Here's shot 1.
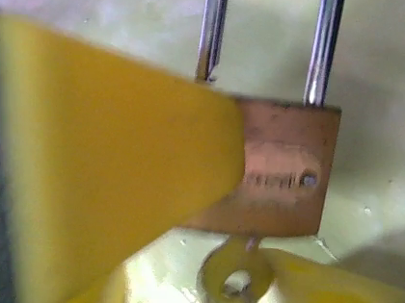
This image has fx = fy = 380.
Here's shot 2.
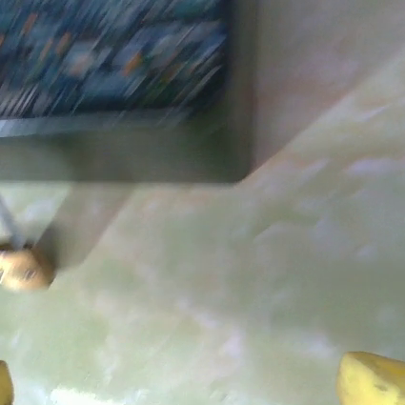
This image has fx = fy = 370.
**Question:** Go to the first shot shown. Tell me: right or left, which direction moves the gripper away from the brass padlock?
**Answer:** left

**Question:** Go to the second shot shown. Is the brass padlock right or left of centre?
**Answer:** left

